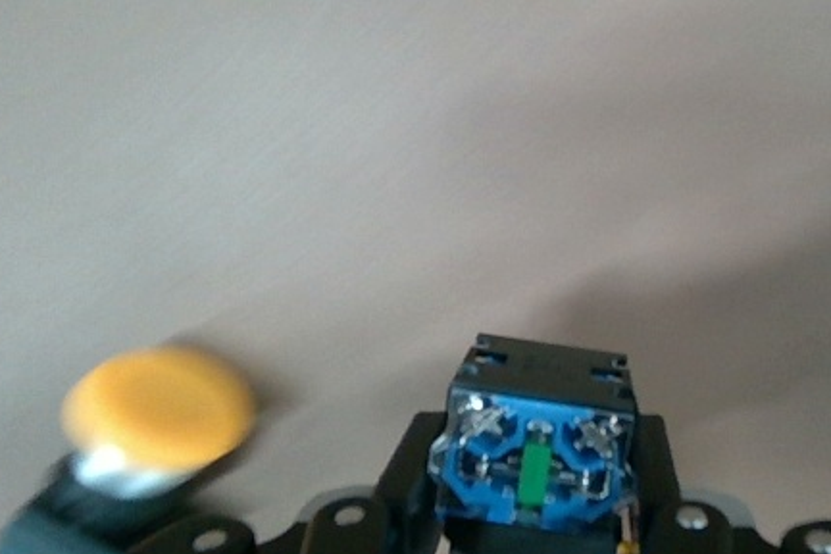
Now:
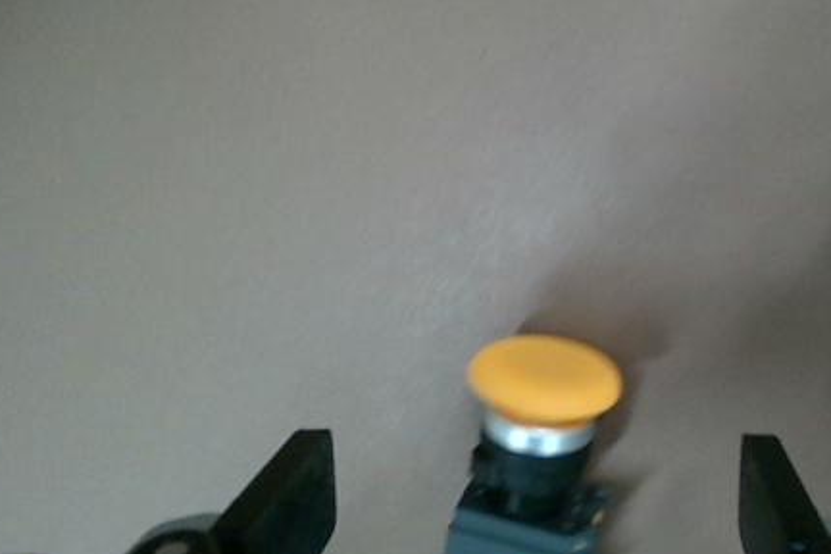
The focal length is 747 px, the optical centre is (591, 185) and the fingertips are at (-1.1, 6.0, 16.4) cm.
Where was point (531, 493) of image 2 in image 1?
[100, 525]
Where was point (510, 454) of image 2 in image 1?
[86, 483]
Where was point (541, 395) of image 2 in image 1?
[138, 434]
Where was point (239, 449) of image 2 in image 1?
out of view
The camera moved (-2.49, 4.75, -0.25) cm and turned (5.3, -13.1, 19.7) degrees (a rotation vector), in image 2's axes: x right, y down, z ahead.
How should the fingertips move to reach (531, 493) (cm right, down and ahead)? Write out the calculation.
Same point in image 1: (100, 525)
Lens distortion: small
With the camera's turn undone = (100, 525) rotated by (-5.3, 13.1, -19.7) degrees = (436, 687)
Parallax in y = 687 - 493 = 194 px
Pixels from centre = 687 - 185 = 502 px
Depth = (focal length * move down - pixels from centre * move ahead) / parallax = (747 * 4.75 - 502 * (-0.25)) / 194 = (3548.25 - (-125.5)) / 194 = 3673.75 / 194 = 18.9 cm
Right of the camera = (x - centre x) * depth / focal length = (531 - 591) * 18.9 / 747 = -1.5 cm
Down from the camera = (y - centre y) * depth / focal length = (493 - 185) * 18.9 / 747 = 7.8 cm
Offset = (right, down, depth) - fingertips = (-1.5, 7.8, 18.9) - (-1.1, 6.0, 16.4) = (-0.4, 1.8, 2.5) cm
Between the fingers? no
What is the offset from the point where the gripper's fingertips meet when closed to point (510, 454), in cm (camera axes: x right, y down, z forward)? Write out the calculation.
Same point in image 1: (86, 483)
Lens distortion: small
With the camera's turn undone = (86, 483) rotated by (-5.3, 13.1, -19.7) degrees = (413, 649)
Parallax in y = 649 - 454 = 195 px
Pixels from centre = 649 - 185 = 464 px
Depth = (focal length * move down - pixels from centre * move ahead) / parallax = (747 * 4.75 - 464 * (-0.25)) / 195 = (3548.25 - (-116)) / 195 = 3664.25 / 195 = 18.8 cm
Right of the camera = (x - centre x) * depth / focal length = (510 - 591) * 18.8 / 747 = -2.0 cm
Down from the camera = (y - centre y) * depth / focal length = (454 - 185) * 18.8 / 747 = 6.8 cm
Offset = (right, down, depth) - fingertips = (-2.0, 6.8, 18.8) - (-1.1, 6.0, 16.4) = (-0.9, 0.8, 2.4) cm
Between the fingers? no
